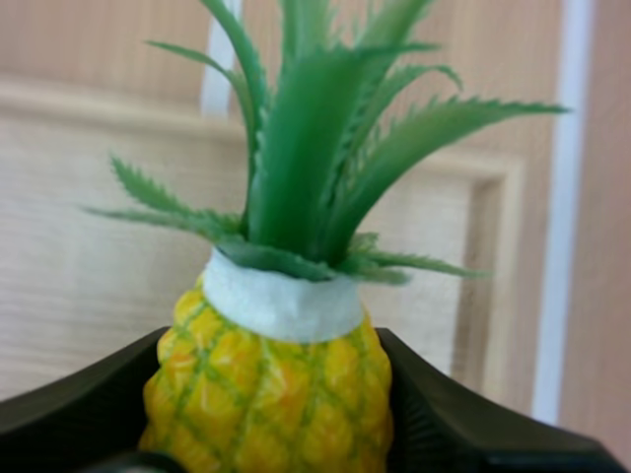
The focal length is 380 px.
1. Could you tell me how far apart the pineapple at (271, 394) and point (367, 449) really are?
26 mm
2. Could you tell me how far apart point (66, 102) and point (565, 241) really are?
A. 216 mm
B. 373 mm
A. 216 mm
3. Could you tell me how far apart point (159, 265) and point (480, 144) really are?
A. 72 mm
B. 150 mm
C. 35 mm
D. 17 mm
B. 150 mm
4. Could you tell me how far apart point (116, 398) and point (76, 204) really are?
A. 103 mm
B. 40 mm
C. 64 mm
A. 103 mm
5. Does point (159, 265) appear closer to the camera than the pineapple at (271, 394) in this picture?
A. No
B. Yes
A. No
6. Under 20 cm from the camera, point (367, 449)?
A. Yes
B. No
A. Yes
